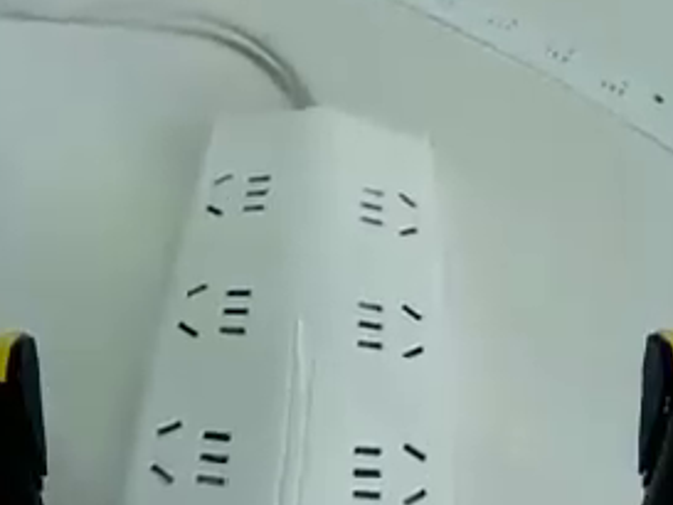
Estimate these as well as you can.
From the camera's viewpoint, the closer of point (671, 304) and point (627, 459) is point (627, 459).
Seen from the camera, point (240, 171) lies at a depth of 17.7cm.
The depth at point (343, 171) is 18.2cm.
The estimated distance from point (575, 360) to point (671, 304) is 6.1cm.
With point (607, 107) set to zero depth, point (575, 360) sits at -8.2cm.
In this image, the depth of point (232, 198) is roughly 16.9cm.
